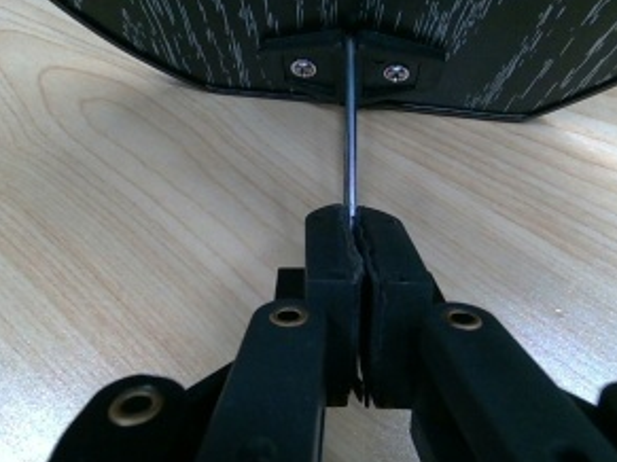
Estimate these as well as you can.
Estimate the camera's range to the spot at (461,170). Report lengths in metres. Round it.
0.13 metres

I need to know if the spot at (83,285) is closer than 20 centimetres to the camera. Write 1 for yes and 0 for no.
1

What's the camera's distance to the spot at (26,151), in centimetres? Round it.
13 centimetres

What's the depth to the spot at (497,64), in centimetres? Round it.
11 centimetres

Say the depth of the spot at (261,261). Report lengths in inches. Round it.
5 inches

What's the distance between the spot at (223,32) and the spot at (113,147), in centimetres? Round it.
5 centimetres

